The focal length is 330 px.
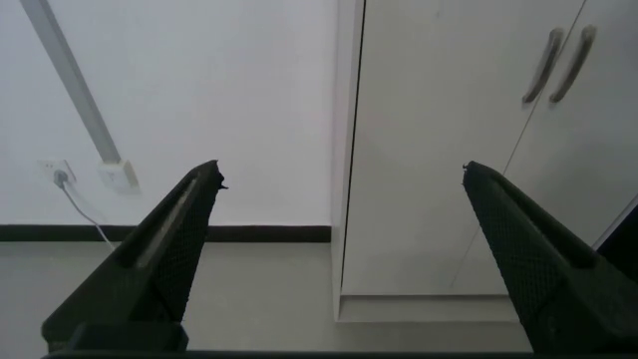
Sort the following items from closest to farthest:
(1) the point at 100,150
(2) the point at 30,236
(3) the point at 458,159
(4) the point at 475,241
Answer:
1. (3) the point at 458,159
2. (4) the point at 475,241
3. (1) the point at 100,150
4. (2) the point at 30,236

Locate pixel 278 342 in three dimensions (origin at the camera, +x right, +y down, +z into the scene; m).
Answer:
(-0.069, 0.301, 0.614)

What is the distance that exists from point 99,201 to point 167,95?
31.7 centimetres

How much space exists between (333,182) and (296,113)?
0.161 m

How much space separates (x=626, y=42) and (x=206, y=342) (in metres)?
0.733

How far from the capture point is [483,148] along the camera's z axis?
0.374 metres

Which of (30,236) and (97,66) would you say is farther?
(30,236)

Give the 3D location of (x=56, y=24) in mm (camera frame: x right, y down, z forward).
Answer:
(-384, -238, 478)

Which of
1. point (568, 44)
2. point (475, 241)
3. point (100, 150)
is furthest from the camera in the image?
point (100, 150)

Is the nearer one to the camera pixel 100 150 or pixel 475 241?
pixel 475 241

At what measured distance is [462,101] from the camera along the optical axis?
1.100ft

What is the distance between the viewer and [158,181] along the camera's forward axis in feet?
2.164

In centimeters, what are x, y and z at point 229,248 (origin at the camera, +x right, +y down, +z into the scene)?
(-20.0, 15.1, 75.8)

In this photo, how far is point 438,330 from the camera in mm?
639

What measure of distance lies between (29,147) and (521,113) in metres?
0.806

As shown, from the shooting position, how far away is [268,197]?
69.4 cm

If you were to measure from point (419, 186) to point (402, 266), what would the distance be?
0.573 feet

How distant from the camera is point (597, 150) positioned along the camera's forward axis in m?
0.382

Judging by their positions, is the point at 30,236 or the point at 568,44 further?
the point at 30,236

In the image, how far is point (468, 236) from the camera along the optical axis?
47.8 centimetres

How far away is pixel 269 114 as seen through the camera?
574mm

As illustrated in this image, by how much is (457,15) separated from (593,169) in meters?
0.285

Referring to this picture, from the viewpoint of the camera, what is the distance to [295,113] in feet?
1.879
